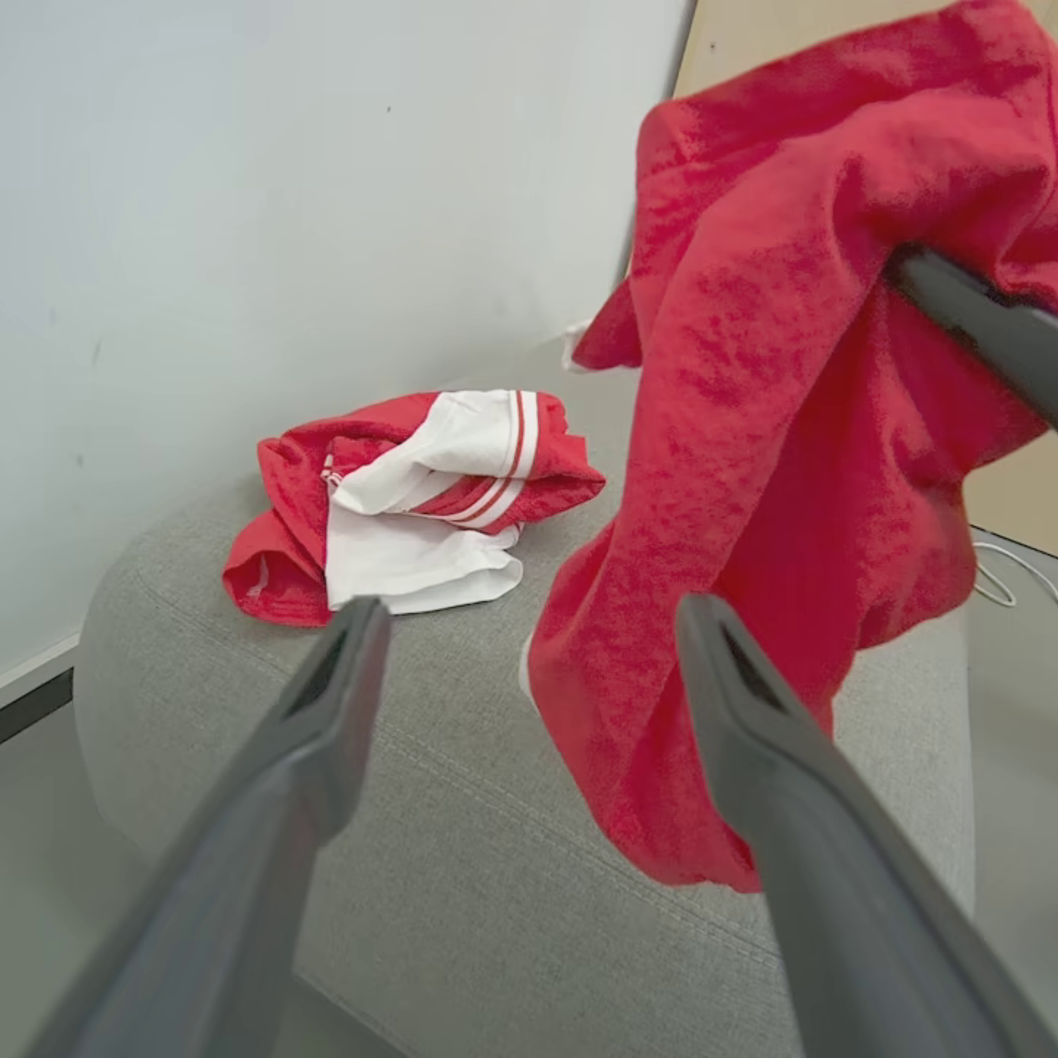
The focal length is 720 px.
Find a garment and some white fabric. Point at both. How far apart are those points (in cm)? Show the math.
Garment: at (413, 479), depth ~ 43.2 cm
White fabric: at (419, 560), depth ~ 43.5 cm
Offset in the image plane ~ 4.9 cm
Depth offset = 43.5 - 43.2 = 0.3 cm
Total distance = sqrt(offset in the image plane**2 + depth offset**2) = sqrt(4.9**2 + 0.3**2) = 4.9 cm
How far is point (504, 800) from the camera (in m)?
0.358
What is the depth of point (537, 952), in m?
0.347
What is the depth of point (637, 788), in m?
0.188
